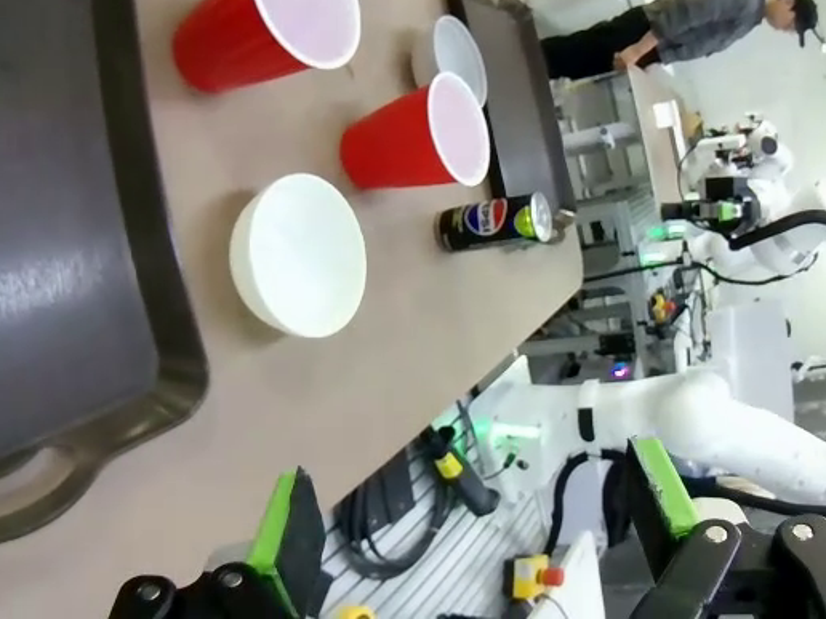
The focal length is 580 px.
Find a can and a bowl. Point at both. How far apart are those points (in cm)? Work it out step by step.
Can: pixel (517, 219), depth ~ 57.6 cm
Bowl: pixel (296, 235), depth ~ 38.3 cm
Gap in the image plane ~ 17.3 cm
Depth gap = 57.6 - 38.3 = 19.3 cm
Straight-line distance = sqrt(gap in the image plane**2 + depth gap**2) = sqrt(17.3**2 + 19.3**2) = 25.9 cm
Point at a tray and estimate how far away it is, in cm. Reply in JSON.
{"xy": [69, 347], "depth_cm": 26.8}
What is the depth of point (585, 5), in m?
3.50
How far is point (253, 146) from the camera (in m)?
0.42
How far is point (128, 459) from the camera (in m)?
0.29
